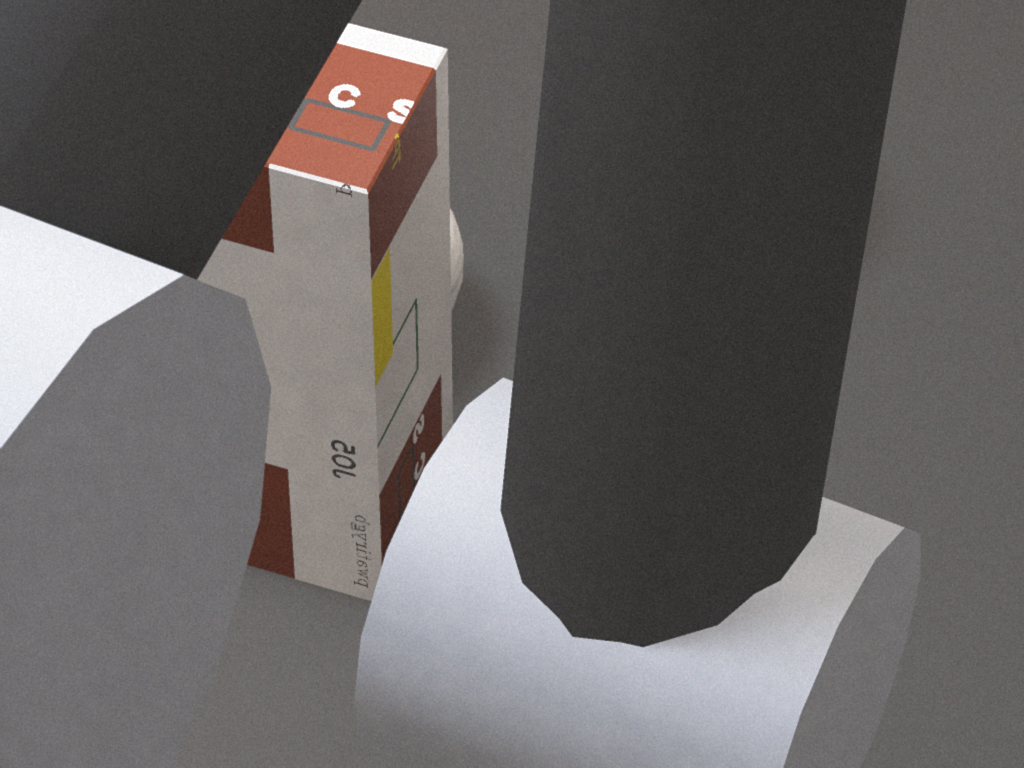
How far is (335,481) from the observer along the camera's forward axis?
1094mm

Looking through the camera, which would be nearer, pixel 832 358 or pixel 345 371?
pixel 832 358

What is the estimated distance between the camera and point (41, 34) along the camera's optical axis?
0.480 meters

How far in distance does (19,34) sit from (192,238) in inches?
1.50

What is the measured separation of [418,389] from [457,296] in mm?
114

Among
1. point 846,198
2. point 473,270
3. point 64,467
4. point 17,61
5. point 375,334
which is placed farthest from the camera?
point 473,270

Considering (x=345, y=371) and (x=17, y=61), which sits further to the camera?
(x=345, y=371)

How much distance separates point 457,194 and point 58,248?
78.1cm

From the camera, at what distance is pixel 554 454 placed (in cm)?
87.1

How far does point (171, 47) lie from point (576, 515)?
395 mm

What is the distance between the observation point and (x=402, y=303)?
41.75 inches

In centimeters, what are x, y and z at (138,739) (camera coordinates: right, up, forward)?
(-4.9, -4.6, 50.2)

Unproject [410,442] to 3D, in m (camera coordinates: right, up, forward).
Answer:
(-0.029, -0.017, 1.109)

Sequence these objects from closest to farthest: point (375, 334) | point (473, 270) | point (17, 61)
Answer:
point (17, 61) < point (375, 334) < point (473, 270)

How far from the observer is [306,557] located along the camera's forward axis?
1125mm

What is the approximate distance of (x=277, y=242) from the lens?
3.368ft

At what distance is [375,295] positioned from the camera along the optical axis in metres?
1.032

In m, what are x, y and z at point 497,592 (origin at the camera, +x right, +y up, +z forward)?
(-0.003, -0.049, 0.902)

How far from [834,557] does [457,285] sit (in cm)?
29.5

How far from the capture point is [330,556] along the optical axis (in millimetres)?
1120

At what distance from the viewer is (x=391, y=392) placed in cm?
107.4

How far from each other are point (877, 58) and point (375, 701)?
0.217 metres

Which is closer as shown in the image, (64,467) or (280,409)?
(64,467)
